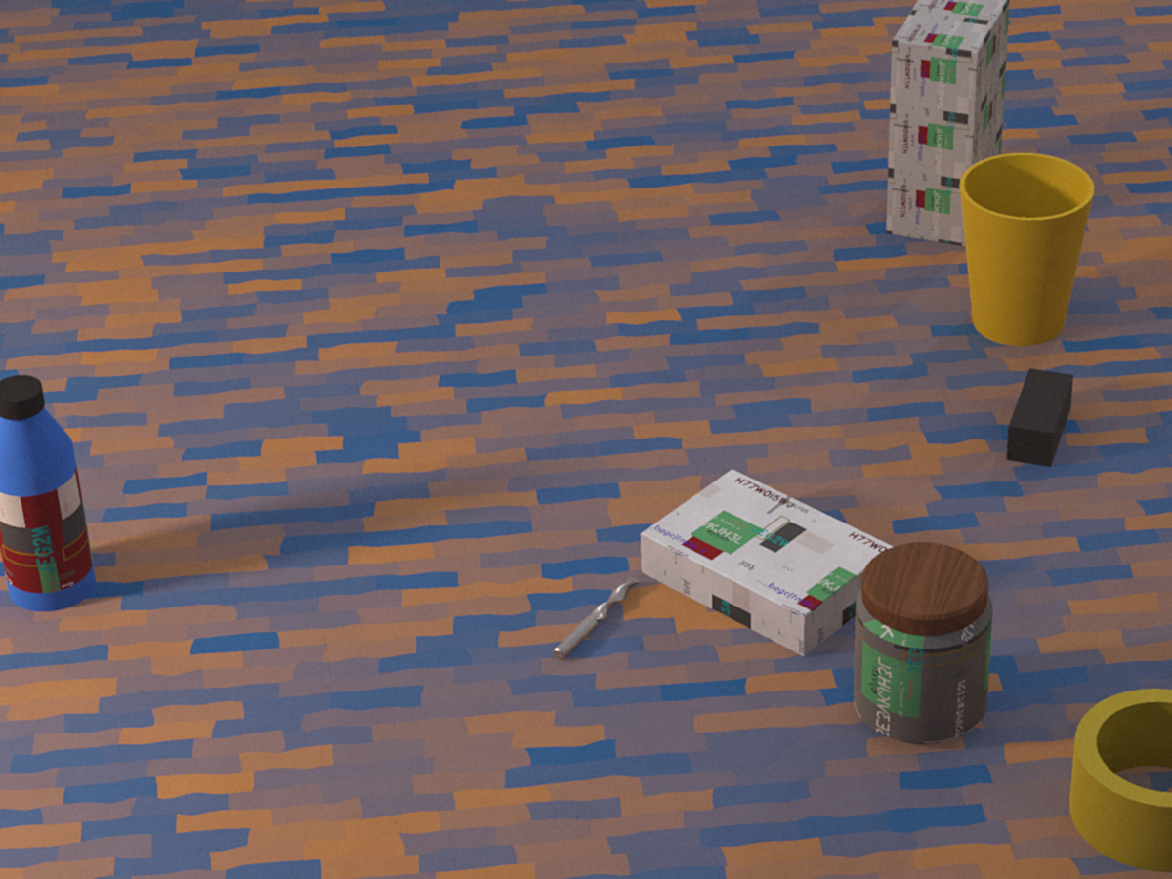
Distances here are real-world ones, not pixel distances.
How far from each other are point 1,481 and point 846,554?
20.42 inches

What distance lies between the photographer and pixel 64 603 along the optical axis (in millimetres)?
1796

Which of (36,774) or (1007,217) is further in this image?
(1007,217)

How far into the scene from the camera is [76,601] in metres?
1.80

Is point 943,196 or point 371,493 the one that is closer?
point 371,493

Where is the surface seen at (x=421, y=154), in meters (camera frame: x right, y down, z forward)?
(-0.130, -0.225, 2.259)

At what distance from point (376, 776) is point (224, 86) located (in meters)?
0.88

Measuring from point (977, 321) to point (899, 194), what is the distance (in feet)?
0.47

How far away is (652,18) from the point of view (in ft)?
8.00

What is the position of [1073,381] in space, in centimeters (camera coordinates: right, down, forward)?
(33.5, -4.0, 196.7)

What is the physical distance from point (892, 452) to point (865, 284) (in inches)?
8.32

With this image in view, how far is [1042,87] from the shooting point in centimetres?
231.5

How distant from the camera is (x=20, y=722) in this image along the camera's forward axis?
171.0 centimetres

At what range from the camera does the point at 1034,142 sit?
224.2 cm

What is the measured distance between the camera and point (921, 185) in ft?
6.89

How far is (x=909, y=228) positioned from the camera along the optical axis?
212.5 centimetres
